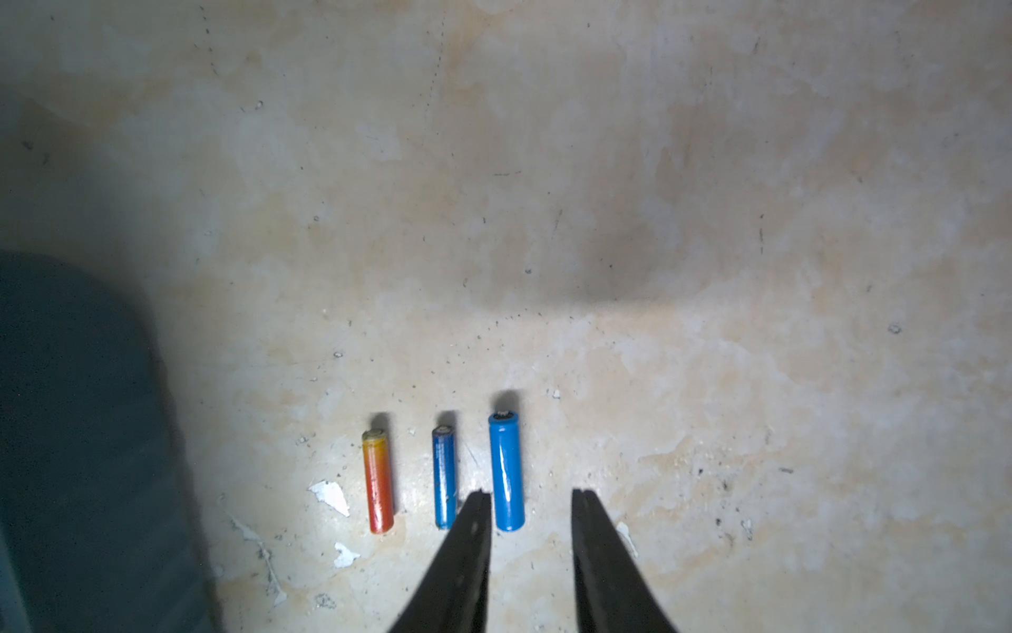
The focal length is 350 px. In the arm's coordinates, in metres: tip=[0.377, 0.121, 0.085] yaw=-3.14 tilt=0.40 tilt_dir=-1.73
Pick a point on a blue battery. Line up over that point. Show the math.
Blue battery: at (504, 423)
Where the gripper would land: (507, 424)
Error right in the picture ≈ -0.002 m
Error up in the picture ≈ 0.000 m
Picture right, in the arm's axes = (cos(yaw), sin(yaw)) = (cos(-3.14), sin(-3.14)) = (-1.000, -0.002)
Picture up, in the arm's axes = (-sin(yaw), cos(yaw)) = (0.002, -1.000)
Move = error right × picture right + error up × picture up = -0.002 × (-1.000, -0.002) + 0.000 × (0.002, -1.000) = (0.002, 0.000) m
Goal = tip + move = (0.377, 0.121) + (0.002, 0.000) = (0.379, 0.121) m
Length of the move = √(0.002² + 0.000²) = 0.002 m
Lined up before moving (within 0.02 m)? 0.002 < 0.02, so yes
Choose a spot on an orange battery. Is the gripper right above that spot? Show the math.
Orange battery: at (374, 438)
Where the gripper would land: (507, 424)
Error right in the picture ≈ -0.058 m
Error up in the picture ≈ -0.006 m
Picture right, in the arm's axes = (cos(yaw), sin(yaw)) = (cos(-3.14), sin(-3.14)) = (-1.000, -0.002)
Picture up, in the arm's axes = (-sin(yaw), cos(yaw)) = (0.002, -1.000)
Move = error right × picture right + error up × picture up = -0.058 × (-1.000, -0.002) + (-0.006) × (0.002, -1.000) = (0.058, 0.006) m
Goal = tip + move = (0.377, 0.121) + (0.058, 0.006) = (0.435, 0.127) m
Length of the move = √(0.058² + 0.006²) = 0.058 m
Lined up (within 0.02 m)? 0.058 ≥ 0.02, so no
